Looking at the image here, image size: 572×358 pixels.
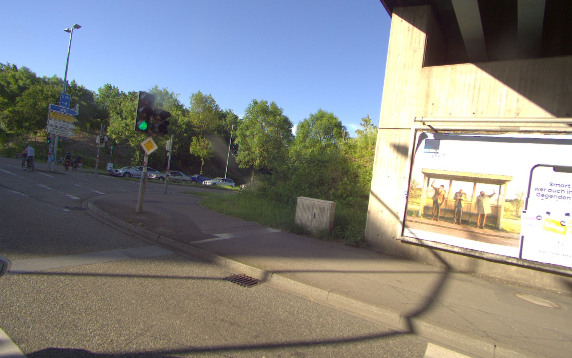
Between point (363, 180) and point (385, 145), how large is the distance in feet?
12.5

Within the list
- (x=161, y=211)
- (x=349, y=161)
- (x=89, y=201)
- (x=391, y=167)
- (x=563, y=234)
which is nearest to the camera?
(x=563, y=234)

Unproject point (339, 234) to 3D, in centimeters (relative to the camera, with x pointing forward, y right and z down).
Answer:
(822, 147, 128)

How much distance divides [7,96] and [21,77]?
12.9 ft

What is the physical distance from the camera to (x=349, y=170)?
41.2 ft

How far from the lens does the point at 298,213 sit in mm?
8829

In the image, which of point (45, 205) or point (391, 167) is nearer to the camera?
point (391, 167)

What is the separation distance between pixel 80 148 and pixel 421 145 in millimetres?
50933

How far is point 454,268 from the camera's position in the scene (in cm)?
659

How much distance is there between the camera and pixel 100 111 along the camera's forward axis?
194 feet

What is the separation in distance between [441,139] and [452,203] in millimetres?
1462

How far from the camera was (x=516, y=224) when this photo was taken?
6.06 m

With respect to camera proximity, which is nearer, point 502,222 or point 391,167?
point 502,222

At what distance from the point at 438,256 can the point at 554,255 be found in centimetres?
204

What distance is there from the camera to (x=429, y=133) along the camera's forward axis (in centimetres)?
700

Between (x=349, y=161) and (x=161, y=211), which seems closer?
(x=161, y=211)

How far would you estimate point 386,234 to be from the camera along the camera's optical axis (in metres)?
7.48

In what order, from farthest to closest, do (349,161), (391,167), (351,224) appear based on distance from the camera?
(349,161) → (351,224) → (391,167)

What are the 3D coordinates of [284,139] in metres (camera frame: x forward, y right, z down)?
(25.25, -0.20, -3.94)

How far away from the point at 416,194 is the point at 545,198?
93.0 inches

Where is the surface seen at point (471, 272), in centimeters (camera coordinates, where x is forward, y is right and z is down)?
(644, 404, 181)

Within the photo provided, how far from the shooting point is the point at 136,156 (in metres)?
45.3

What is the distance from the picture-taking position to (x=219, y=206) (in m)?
12.3
